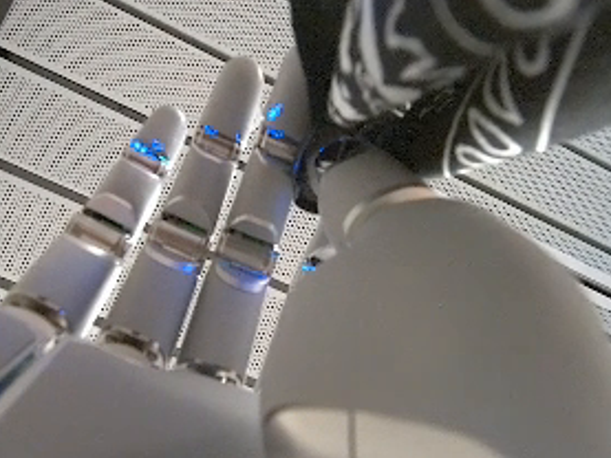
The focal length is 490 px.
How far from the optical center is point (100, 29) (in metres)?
1.042

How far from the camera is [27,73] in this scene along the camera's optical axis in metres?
0.983

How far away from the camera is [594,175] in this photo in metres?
1.373

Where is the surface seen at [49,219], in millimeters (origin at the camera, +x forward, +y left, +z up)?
(948, 517, 17)

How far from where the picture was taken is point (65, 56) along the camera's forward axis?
3.319 ft

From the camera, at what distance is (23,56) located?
38.85 inches

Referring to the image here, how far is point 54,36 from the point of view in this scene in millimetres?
1011

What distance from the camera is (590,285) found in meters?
1.318

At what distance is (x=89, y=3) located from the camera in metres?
1.044

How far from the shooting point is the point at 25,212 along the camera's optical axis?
3.077 feet
